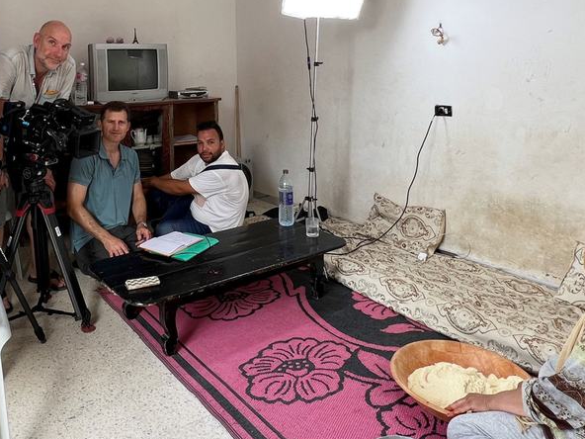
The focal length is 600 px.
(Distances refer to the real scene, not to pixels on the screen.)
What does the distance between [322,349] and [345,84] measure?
7.32 feet

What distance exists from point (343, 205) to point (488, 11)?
1.68m

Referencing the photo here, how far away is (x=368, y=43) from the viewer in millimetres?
3986

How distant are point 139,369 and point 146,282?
353 mm

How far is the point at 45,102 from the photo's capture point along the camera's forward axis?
2.68 meters

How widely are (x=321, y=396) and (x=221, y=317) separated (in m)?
0.80

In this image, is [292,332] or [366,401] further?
[292,332]

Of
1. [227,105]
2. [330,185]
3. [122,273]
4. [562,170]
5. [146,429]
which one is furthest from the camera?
[227,105]

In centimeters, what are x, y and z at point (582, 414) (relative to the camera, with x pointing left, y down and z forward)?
(-67, 45, 144)

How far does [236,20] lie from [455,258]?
295 cm

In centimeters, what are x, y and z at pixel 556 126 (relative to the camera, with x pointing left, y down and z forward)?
(-132, -47, 307)

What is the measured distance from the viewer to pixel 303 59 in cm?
453

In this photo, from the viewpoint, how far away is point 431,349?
233cm

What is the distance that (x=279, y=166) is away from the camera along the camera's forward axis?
4978mm

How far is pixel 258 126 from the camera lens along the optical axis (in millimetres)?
5154

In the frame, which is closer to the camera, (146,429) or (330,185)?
(146,429)

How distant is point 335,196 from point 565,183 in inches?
69.2

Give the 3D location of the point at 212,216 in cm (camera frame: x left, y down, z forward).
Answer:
(44, -2, 328)

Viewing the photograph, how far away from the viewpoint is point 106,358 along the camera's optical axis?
2.48 meters

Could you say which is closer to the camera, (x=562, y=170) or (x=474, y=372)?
(x=474, y=372)

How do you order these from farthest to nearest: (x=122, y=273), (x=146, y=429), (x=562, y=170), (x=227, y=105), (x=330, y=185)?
(x=227, y=105) > (x=330, y=185) > (x=562, y=170) > (x=122, y=273) > (x=146, y=429)

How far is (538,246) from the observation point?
10.6ft

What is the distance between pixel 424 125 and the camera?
12.2 ft
